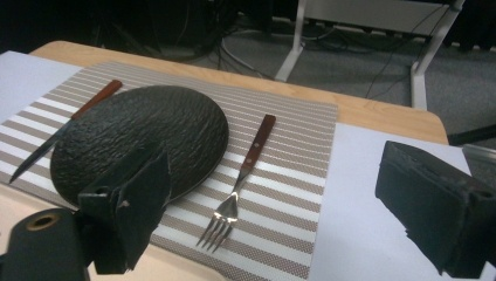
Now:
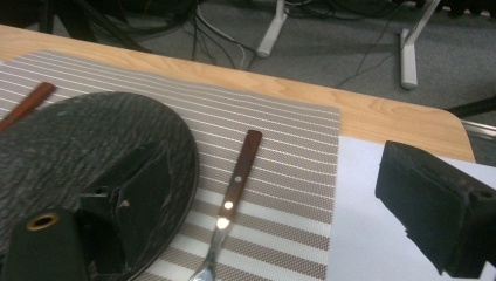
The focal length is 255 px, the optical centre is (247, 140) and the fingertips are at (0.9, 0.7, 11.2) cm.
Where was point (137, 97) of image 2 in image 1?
[183, 89]
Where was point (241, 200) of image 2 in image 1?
[258, 160]
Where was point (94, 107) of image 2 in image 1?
[152, 95]
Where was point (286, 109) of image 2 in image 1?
[295, 104]
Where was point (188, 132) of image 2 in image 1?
[221, 112]
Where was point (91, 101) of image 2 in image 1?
[151, 91]
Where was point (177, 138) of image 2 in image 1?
[212, 116]
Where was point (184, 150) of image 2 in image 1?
[217, 123]
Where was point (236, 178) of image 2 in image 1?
[255, 144]
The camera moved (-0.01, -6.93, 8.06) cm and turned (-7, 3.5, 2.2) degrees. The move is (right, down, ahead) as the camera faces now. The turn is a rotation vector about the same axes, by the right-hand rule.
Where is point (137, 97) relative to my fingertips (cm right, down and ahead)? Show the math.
Same point in image 1: (183, 89)
Lens distortion: small
With the camera's turn undone = (183, 89) rotated by (7, -3.5, -2.2) degrees = (161, 57)
Shift in y = 57 - 97 = -40 px
Pixels from centre = 57 - 140 = -83 px
Depth = (focal length * move down - pixels from centre * move ahead) / shift = (255 * (-6.93) - (-83) * 8.06) / (-40) = (-1767.15 - (-668.98)) / (-40) = -1098.17 / (-40) = 27.5 cm
Right of the camera = (x - centre x) * depth / focal length = (137 - 247) * 27.5 / 255 = -11.9 cm
Down from the camera = (y - centre y) * depth / focal length = (97 - 140) * 27.5 / 255 = -4.6 cm
From the fingertips = (right, down, depth) - fingertips = (-11.9, -4.6, 27.5) - (0.9, 0.7, 11.2) = (-12.8, -5.3, 16.3) cm
If I closed now, would that point be between the fingertips? no
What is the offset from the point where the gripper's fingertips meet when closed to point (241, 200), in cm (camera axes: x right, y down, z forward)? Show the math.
Same point in image 1: (258, 160)
Lens distortion: small
With the camera's turn undone = (258, 160) rotated by (7, -3.5, -2.2) degrees = (243, 129)
Shift in y = 129 - 200 = -71 px
Pixels from centre = 129 - 140 = -11 px
Depth = (focal length * move down - pixels from centre * move ahead) / shift = (255 * (-6.93) - (-11) * 8.06) / (-71) = (-1767.15 - (-88.66)) / (-71) = -1678.49 / (-71) = 23.6 cm
Right of the camera = (x - centre x) * depth / focal length = (241 - 247) * 23.6 / 255 = -0.6 cm
Down from the camera = (y - centre y) * depth / focal length = (200 - 140) * 23.6 / 255 = 5.6 cm
From the fingertips = (right, down, depth) - fingertips = (-0.6, 5.6, 23.6) - (0.9, 0.7, 11.2) = (-1.5, 4.9, 12.4) cm
If I closed now, would that point be between the fingertips? no
